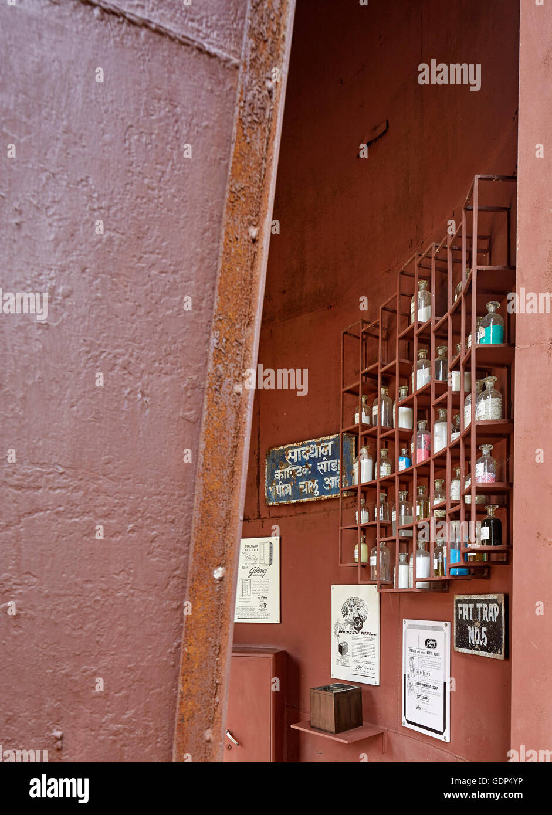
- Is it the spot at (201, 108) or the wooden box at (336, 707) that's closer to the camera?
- the spot at (201, 108)
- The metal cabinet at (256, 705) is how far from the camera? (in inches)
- 168.0 inches
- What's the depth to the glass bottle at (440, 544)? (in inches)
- 122.6 inches
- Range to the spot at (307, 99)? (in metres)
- 4.780 metres
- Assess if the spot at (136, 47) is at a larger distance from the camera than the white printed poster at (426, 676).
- no
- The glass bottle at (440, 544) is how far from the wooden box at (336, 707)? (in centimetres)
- 100.2 centimetres
